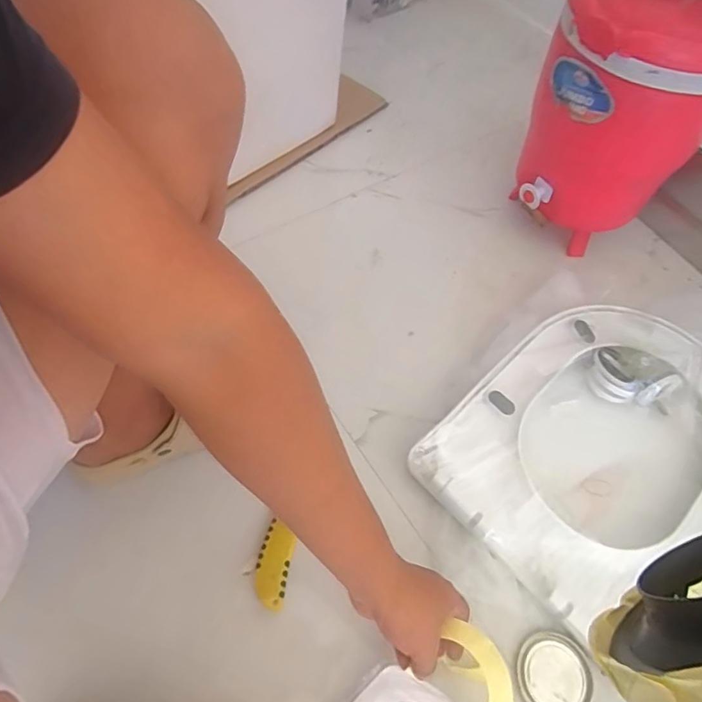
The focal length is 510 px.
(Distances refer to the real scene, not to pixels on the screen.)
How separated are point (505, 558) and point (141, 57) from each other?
566mm

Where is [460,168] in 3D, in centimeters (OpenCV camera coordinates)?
(20.3, -33.8, 93.0)

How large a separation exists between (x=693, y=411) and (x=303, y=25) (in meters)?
0.813

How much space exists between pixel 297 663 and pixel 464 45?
1.324 meters

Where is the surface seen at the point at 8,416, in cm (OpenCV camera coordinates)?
(-22.3, 4.2, 34.1)

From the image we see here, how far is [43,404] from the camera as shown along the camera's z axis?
35.1 cm

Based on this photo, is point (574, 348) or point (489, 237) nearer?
point (574, 348)

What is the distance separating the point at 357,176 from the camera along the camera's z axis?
0.902 metres

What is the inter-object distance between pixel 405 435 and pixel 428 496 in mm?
79

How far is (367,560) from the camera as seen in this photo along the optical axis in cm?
38.3

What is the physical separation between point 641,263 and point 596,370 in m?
0.258

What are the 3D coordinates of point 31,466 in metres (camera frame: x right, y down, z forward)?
(-0.224, 0.081, 0.369)

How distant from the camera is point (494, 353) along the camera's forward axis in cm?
67.7

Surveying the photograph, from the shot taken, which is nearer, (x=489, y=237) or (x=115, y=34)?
(x=115, y=34)

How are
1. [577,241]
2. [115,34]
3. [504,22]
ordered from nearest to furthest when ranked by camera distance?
[115,34] < [577,241] < [504,22]

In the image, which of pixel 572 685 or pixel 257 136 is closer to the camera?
pixel 572 685

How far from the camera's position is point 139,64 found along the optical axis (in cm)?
27.5

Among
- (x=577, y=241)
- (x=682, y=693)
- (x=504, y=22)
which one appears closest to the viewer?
(x=682, y=693)

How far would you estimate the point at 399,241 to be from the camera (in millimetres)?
827

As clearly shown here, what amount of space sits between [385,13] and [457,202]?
1.929 feet

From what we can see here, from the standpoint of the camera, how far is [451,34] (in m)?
1.108

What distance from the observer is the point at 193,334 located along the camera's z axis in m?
0.280

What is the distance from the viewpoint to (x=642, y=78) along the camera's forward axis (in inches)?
20.74
